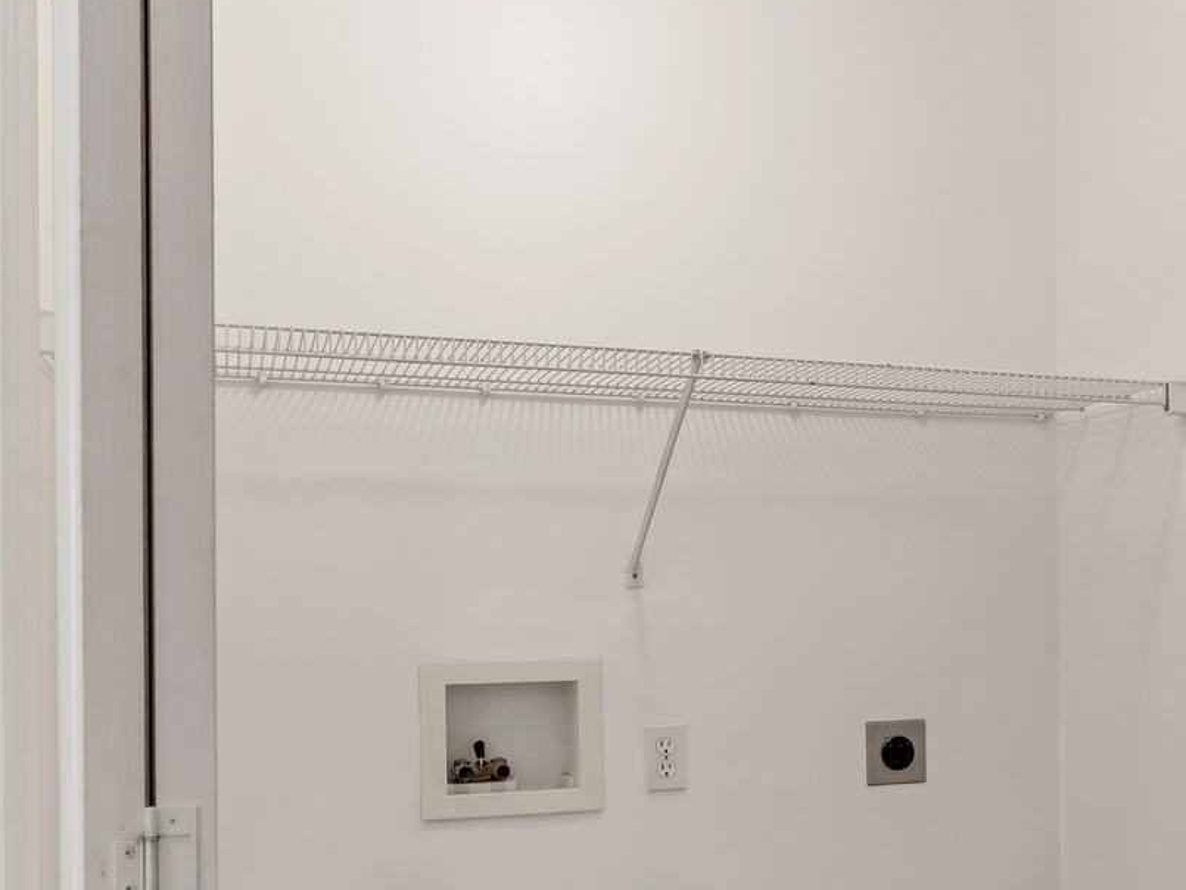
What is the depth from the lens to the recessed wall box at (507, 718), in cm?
248.2
